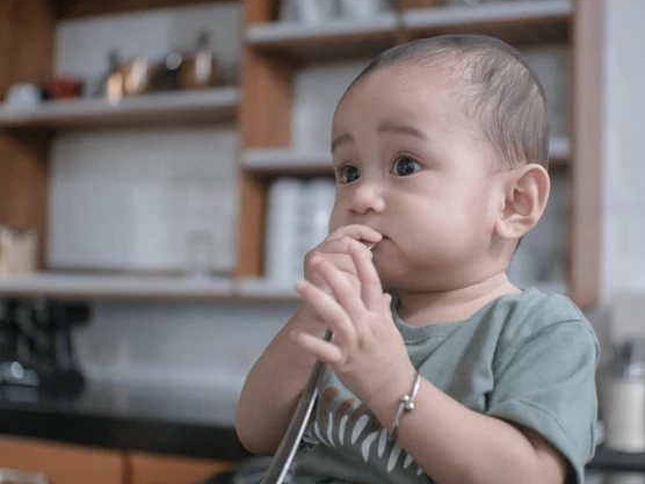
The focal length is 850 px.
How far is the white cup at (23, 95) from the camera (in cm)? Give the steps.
Opposite edges: (5, 96), (42, 95)
Actual size ≈ 11.7 cm
Size in the image = sqrt((42 - 5)^2 + (96 - 95)^2) = 37 px
Depth = focal length * actual size / size in the image = 850 * 11.7 / 37 = 268.8 cm
